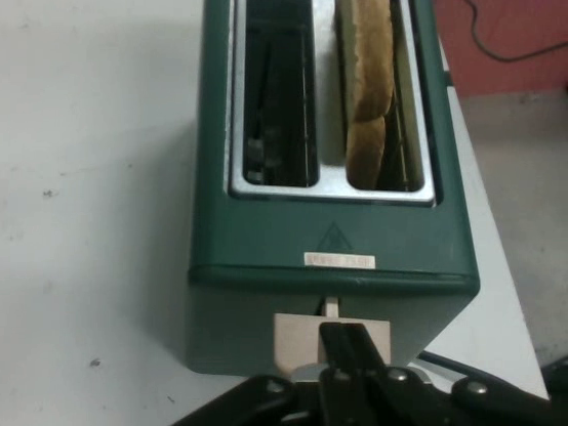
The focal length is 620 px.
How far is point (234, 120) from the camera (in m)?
0.297
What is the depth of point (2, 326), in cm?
41.1
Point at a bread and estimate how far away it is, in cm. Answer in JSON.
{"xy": [366, 137], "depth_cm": 28.3}
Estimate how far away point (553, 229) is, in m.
1.085
